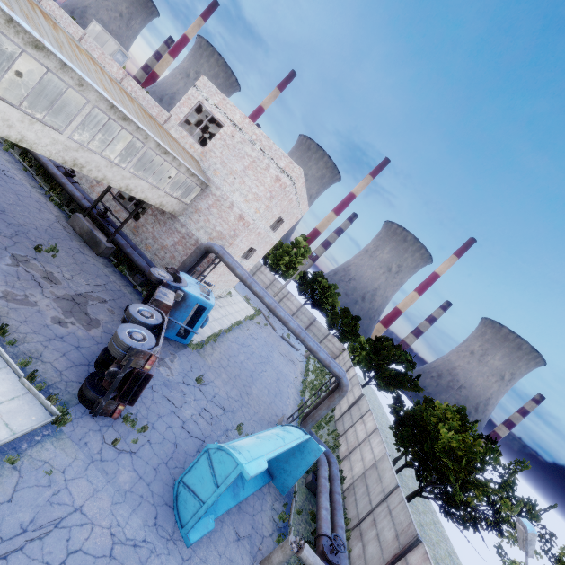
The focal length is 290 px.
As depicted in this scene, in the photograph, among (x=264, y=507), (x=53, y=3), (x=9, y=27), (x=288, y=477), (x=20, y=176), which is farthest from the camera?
(x=53, y=3)

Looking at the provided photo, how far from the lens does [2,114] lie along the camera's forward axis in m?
8.32

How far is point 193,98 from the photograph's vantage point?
770 inches

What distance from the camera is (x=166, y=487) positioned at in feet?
30.6

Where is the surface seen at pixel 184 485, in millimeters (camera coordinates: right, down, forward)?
(-3031, 6278, 8947)

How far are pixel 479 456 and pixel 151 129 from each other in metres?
23.7

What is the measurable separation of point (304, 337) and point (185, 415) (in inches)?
290

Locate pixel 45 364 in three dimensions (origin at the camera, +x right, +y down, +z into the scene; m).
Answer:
(-7.71, 2.65, 9.40)

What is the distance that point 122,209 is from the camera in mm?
20448

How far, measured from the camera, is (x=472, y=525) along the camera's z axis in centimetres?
1570

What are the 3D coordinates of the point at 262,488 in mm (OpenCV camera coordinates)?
(-865, 8997, 12639)

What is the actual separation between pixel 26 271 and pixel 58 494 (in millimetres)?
8899

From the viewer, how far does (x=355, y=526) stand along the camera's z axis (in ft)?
47.8

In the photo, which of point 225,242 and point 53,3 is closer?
point 225,242

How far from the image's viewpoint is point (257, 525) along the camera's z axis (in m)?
10.9

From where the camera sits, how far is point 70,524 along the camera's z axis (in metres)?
6.83

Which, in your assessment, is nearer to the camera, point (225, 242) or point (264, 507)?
point (264, 507)

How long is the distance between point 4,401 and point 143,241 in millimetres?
14033

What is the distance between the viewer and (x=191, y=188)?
27.6 meters

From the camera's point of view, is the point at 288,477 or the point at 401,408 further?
the point at 401,408

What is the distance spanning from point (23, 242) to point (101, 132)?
11710 mm

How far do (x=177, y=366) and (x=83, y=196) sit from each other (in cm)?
1359

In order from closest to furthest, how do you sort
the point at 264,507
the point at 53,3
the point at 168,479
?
the point at 168,479, the point at 264,507, the point at 53,3
